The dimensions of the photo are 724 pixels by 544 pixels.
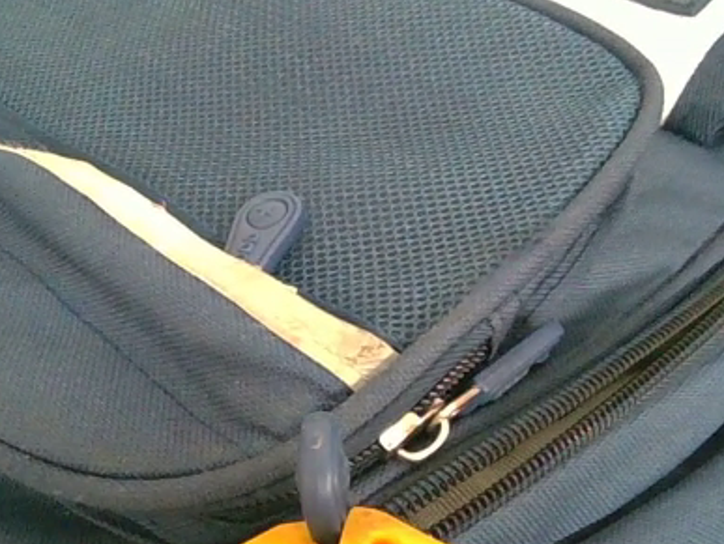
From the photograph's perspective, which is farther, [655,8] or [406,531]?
[655,8]

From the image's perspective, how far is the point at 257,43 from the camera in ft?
0.560

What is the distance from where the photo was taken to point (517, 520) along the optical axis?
4.97 inches

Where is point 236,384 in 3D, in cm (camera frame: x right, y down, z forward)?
(-2.0, 1.8, 11.7)

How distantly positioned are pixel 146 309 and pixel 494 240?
6.5 cm

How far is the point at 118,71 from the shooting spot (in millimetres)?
165

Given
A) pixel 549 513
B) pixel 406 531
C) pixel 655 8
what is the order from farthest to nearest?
pixel 655 8 → pixel 549 513 → pixel 406 531

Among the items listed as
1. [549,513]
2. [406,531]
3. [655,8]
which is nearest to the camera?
[406,531]

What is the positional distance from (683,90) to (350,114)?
8.6 cm

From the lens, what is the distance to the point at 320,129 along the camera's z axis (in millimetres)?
158

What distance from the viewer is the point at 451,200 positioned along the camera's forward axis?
0.145 metres

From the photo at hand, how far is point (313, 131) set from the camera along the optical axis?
15.8cm

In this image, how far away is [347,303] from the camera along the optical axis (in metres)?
0.129

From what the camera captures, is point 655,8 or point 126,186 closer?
point 126,186

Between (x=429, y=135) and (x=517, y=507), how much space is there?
0.255 feet

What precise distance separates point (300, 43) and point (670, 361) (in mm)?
107

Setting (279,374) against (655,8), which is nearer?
(279,374)

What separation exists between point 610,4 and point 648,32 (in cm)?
1.4

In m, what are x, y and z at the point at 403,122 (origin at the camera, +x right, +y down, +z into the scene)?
(0.009, -0.033, 0.161)

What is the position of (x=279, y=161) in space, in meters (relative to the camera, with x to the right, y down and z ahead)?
(-0.017, -0.023, 0.152)

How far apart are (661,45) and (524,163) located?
2.59 inches

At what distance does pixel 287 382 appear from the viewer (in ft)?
0.379

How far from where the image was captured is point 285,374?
0.116 metres
